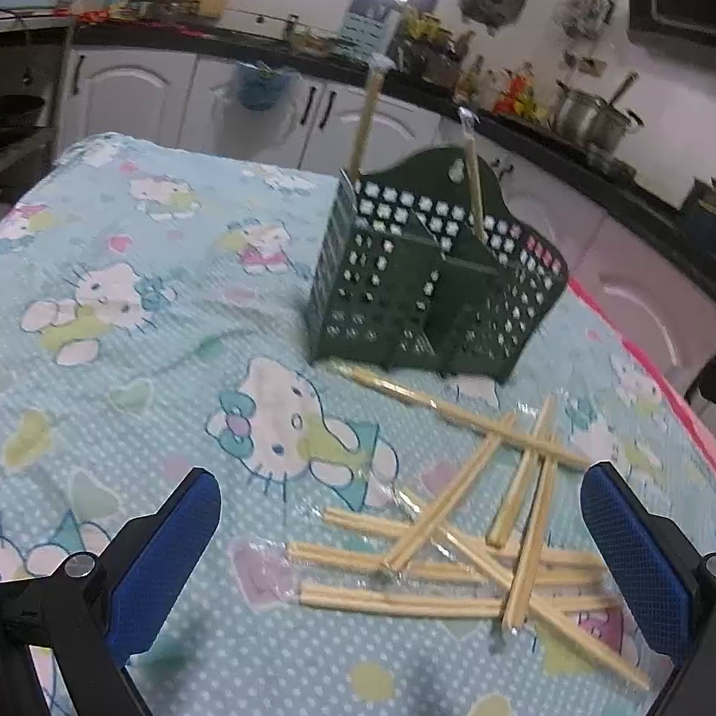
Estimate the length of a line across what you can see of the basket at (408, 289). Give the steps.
Actual span ≈ 17.4 cm
Edge pixels: (428, 369), (451, 147)
Apparent span = √((451 - 428)² + (369 - 147)²) = 223 px
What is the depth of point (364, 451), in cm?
26.1
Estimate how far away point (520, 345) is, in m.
0.36
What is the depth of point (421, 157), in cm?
30.9
